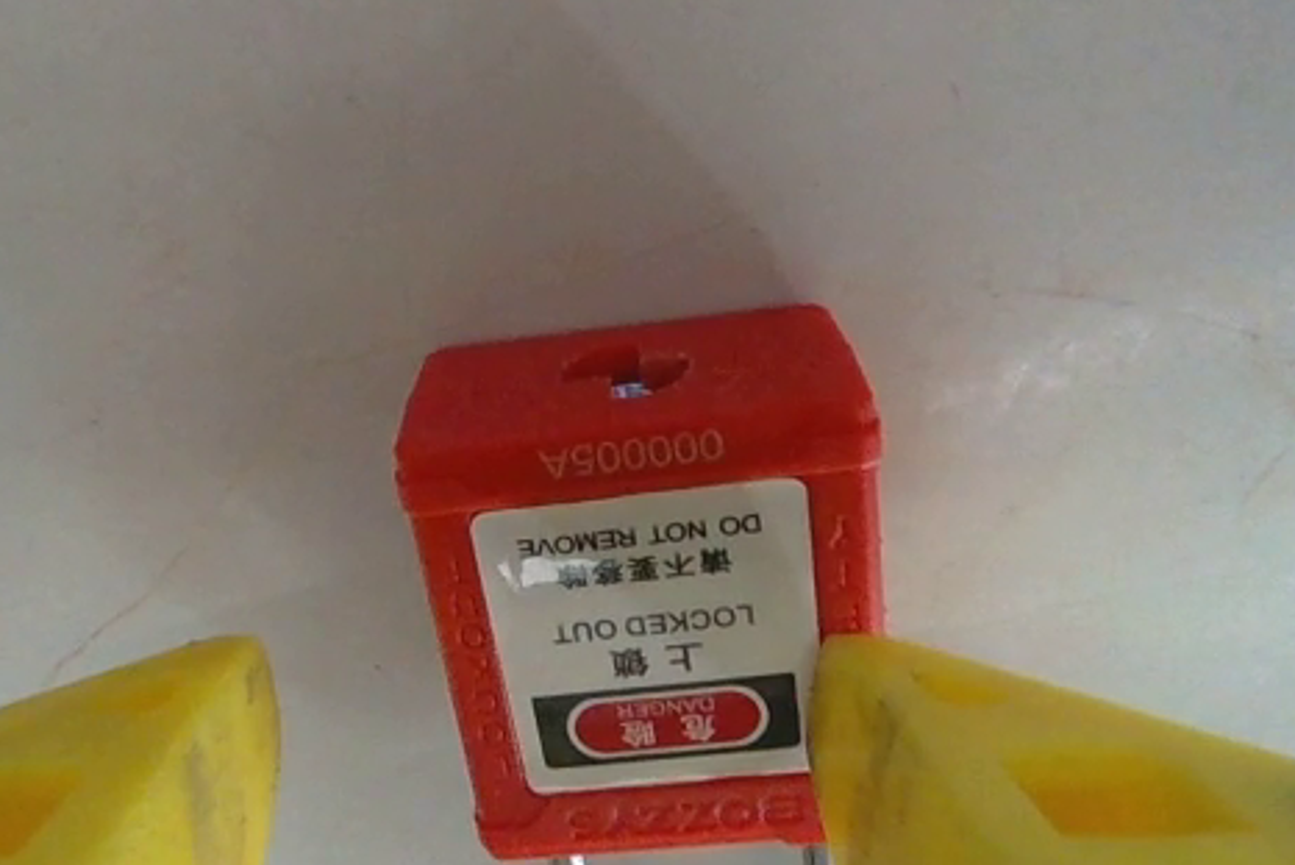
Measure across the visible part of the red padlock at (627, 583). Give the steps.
True size ≈ 3.6 cm
Edges: (431, 593), (878, 571)
Size in pixels = √((878 − 431)² + (593 − 571)²) = 448 px
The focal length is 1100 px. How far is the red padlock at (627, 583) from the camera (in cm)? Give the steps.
Depth = focal length × true size ÷ size in pixels = 1100 × 3.6 ÷ 448 = 8.8 cm
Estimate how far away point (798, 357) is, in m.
0.09
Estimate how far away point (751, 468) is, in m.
0.08
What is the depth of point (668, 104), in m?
0.10
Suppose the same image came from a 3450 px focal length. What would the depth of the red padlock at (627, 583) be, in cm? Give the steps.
Depth = focal length × true size ÷ size in pixels = 3450 × 3.6 ÷ 448 = 27.7 cm
